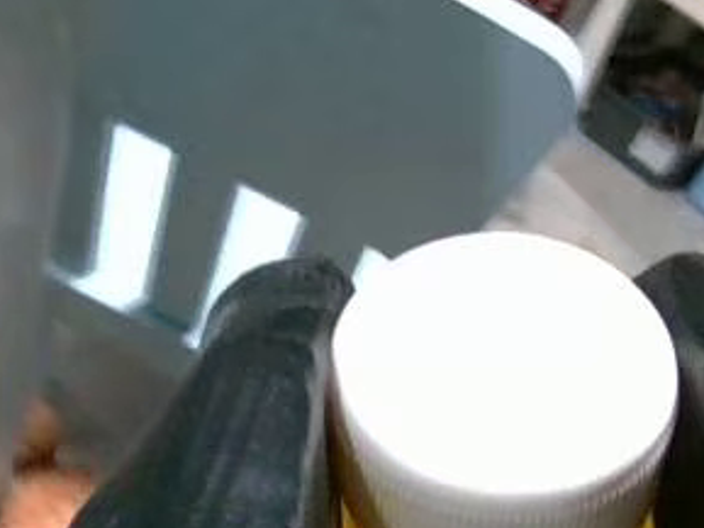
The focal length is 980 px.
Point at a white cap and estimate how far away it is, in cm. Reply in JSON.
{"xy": [503, 361], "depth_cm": 7.8}
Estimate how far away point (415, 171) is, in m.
0.52
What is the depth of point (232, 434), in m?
0.07
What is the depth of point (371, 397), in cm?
7.5
